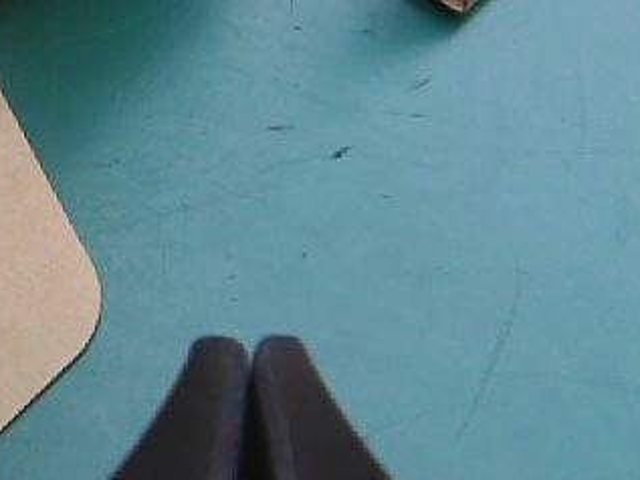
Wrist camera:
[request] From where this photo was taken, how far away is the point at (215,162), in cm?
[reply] Approx. 26.4 cm.
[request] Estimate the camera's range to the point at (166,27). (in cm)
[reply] Approx. 28.0 cm.
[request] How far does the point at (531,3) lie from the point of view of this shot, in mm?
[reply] Approx. 296 mm.
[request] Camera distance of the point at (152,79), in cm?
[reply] Approx. 27.2 cm.
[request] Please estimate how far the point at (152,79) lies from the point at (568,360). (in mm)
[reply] Approx. 131 mm.
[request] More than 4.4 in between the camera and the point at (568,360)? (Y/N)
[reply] Y.
